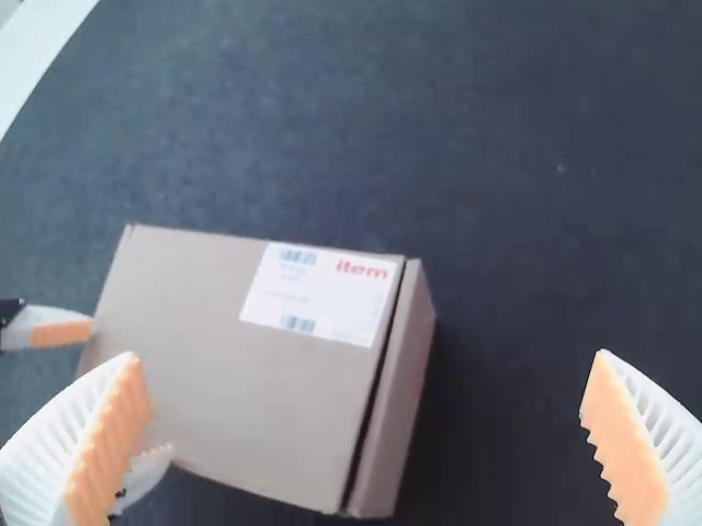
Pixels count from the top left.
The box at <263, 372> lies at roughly 28.3 centimeters from the camera.
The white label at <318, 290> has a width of 4.4 centimeters.
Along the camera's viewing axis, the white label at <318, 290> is 29.3 centimeters out.
